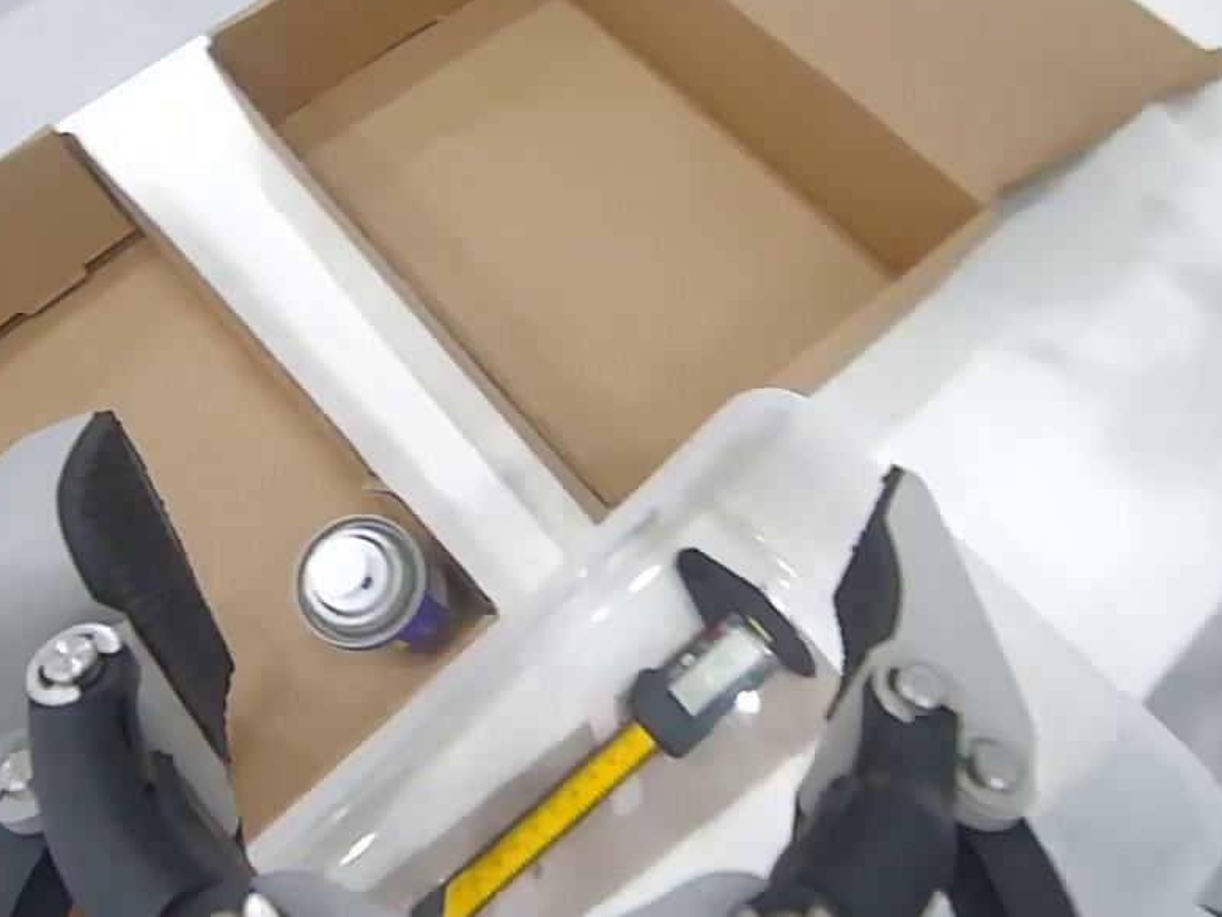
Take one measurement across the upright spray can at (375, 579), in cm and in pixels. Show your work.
Actual size ~ 4.3 cm
Edges: (374, 651), (376, 515)
Apparent size = sqrt((376 - 374)**2 + (651 - 515)**2) = 136 px
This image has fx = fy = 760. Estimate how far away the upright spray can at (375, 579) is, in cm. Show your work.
Depth = focal length * actual size / apparent size = 760 * 4.3 / 136 = 24.0 cm
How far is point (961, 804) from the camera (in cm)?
8.0
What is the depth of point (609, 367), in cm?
37.0
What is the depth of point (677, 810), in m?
0.302
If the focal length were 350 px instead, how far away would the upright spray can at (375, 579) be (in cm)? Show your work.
Depth = focal length * actual size / apparent size = 350 * 4.3 / 136 = 11.1 cm
